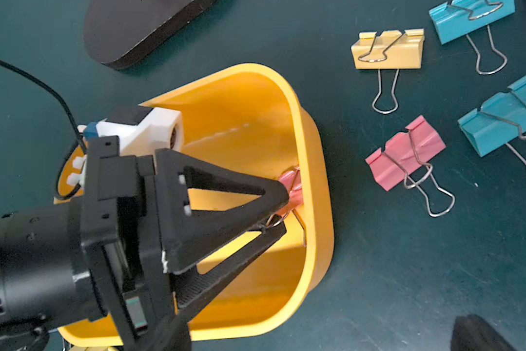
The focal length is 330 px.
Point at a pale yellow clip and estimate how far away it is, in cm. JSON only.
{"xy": [389, 50], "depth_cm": 25.2}
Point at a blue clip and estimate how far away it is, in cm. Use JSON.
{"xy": [519, 109], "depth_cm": 20.7}
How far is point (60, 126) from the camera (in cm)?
42.6
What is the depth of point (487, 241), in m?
0.22
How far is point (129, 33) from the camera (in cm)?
37.7
